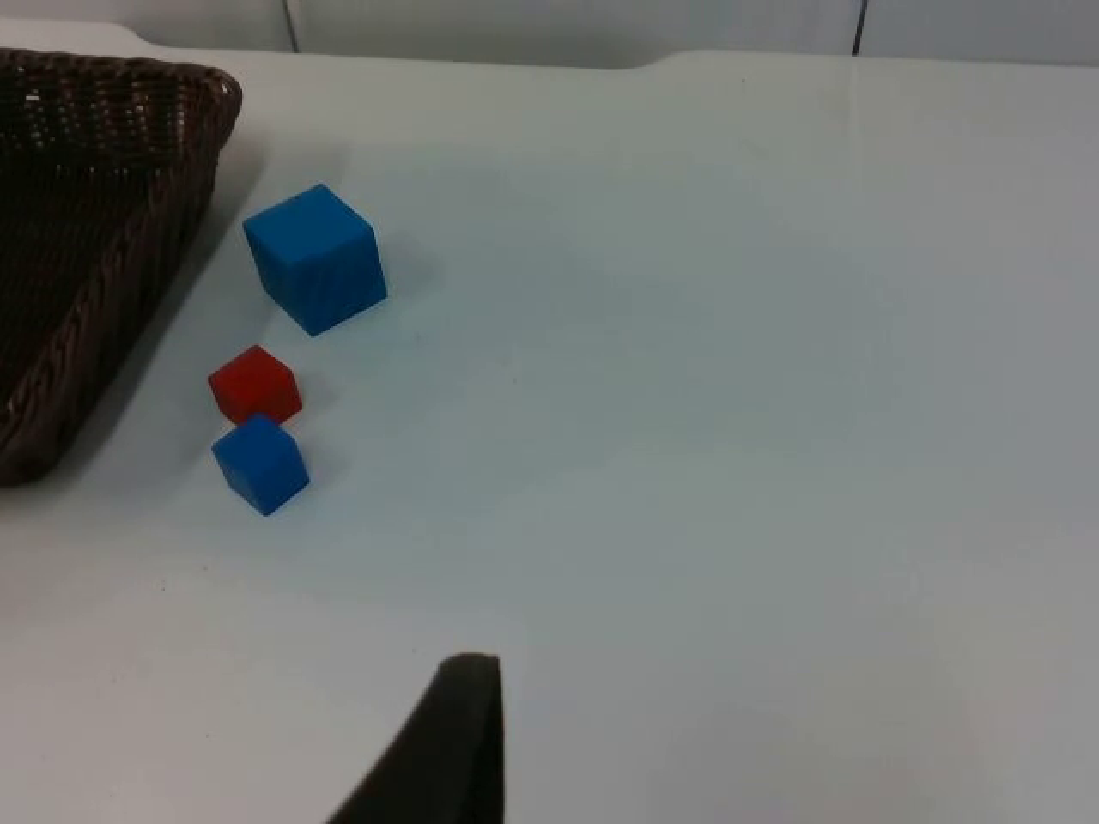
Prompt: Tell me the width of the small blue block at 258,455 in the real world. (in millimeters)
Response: I'd say 38 millimeters.

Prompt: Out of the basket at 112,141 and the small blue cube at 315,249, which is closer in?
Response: The small blue cube is closest.

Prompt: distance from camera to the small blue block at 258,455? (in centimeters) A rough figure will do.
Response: Maybe 48 centimeters.

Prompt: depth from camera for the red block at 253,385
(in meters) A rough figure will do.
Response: The depth is 0.51 meters.

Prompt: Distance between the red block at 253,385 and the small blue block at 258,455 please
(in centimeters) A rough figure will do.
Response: About 5 centimeters, straight-line.

